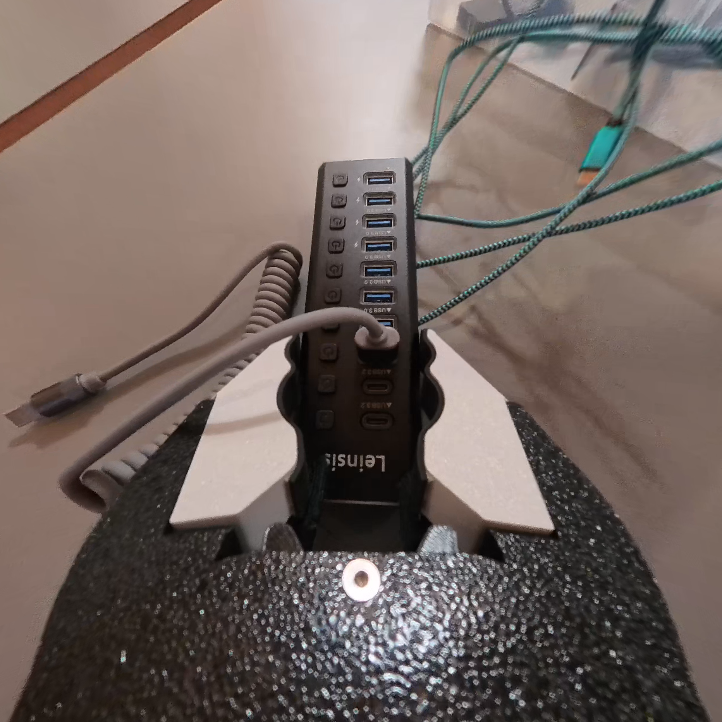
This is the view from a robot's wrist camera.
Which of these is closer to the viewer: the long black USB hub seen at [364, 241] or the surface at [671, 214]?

the long black USB hub seen at [364, 241]

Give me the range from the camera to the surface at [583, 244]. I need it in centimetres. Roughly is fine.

about 20 cm

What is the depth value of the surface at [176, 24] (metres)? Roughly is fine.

about 0.25 m

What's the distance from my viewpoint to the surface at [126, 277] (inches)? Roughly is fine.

about 6 in

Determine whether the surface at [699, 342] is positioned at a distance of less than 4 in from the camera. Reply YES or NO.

NO

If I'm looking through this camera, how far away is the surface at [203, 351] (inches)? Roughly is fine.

about 6 in

